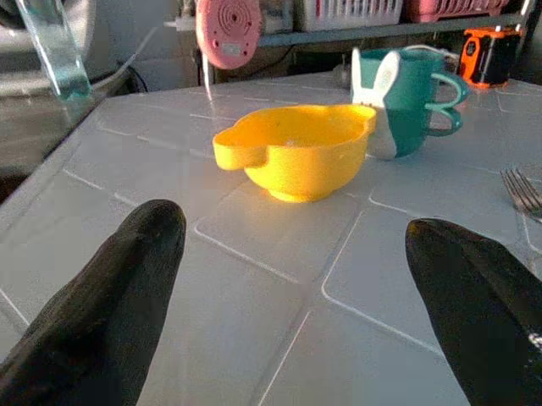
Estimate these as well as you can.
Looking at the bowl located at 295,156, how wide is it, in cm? 11.4cm
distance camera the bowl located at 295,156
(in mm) 236mm
